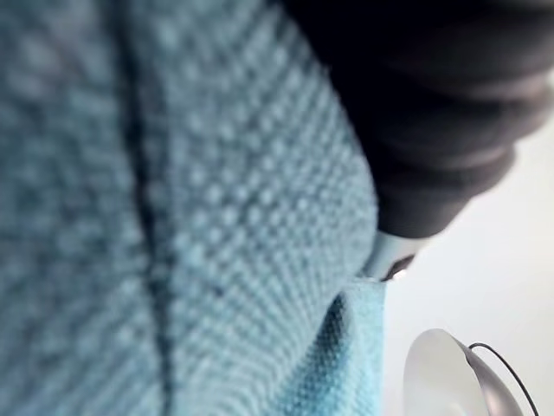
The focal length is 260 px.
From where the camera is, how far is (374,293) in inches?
3.45

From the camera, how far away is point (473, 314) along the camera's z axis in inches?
24.15

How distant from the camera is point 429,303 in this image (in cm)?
61.5

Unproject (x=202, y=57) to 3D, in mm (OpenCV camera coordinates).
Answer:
(-11, -21, 35)

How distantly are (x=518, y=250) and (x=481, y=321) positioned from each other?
186 mm

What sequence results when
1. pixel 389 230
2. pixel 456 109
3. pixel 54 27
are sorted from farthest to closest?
pixel 389 230, pixel 456 109, pixel 54 27

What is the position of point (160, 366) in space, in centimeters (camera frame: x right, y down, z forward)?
(-1.8, 2.2, 3.9)

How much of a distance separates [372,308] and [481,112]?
6.3 centimetres

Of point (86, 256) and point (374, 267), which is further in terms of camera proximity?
point (374, 267)

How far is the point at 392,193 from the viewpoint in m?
0.068

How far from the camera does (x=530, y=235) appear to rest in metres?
0.607

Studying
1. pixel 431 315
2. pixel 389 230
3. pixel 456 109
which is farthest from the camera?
pixel 431 315

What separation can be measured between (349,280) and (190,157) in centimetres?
5.3

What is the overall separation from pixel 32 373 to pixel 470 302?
0.771m

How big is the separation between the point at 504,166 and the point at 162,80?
77 mm

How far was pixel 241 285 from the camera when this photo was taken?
0.146ft

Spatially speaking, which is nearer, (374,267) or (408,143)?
(408,143)

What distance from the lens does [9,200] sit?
0.097ft

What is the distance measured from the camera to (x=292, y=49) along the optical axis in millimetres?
41

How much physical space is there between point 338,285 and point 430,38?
53mm

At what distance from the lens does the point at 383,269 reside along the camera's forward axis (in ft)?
0.282

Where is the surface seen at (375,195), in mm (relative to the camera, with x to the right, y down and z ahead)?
(24, -5, 68)

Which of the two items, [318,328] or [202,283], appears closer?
[202,283]
